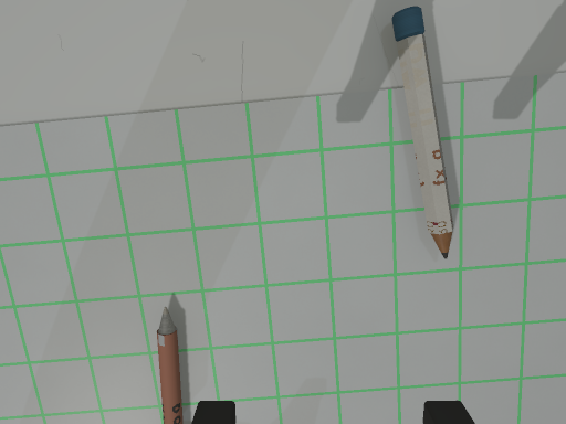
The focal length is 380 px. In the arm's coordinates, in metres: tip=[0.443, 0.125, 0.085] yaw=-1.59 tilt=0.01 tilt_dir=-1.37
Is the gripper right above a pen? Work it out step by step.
Pen: pixel (169, 370)
Where the gripper would land: (310, 294)
Error right in the picture ~ -0.061 m
Error up in the picture ~ -0.032 m
Picture right, in the arm's axes = (cos(yaw), sin(yaw)) = (cos(-1.59), sin(-1.59)) = (-0.019, -1.000)
Picture up, in the arm's axes = (-sin(yaw), cos(yaw)) = (1.000, -0.019)
Move = error right * picture right + error up * picture up = -0.061 * (-0.019, -1.000) + (-0.032) * (1.000, -0.019) = (-0.031, 0.062) m
New position = tip + move = (0.443, 0.125) + (-0.031, 0.062) = (0.412, 0.187) m
Distance to move = sqrt((-0.031)**2 + 0.062**2) = 0.069 m
Lined up (within 0.02 m)? 0.069 >= 0.02, so no
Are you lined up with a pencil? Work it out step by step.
Pencil: pixel (423, 124)
Where the gripper would land: (310, 294)
Error right in the picture ~ 0.041 m
Error up in the picture ~ 0.072 m
Picture right, in the arm's axes = (cos(yaw), sin(yaw)) = (cos(-1.59), sin(-1.59)) = (-0.019, -1.000)
Picture up, in the arm's axes = (-sin(yaw), cos(yaw)) = (1.000, -0.019)
Move = error right * picture right + error up * picture up = 0.041 * (-0.019, -1.000) + 0.072 * (1.000, -0.019) = (0.071, -0.042) m
New position = tip + move = (0.443, 0.125) + (0.071, -0.042) = (0.514, 0.083) m
Distance to move = sqrt(0.071**2 + (-0.042)**2) = 0.082 m
Lined up (within 0.02 m)? 0.082 >= 0.02, so no
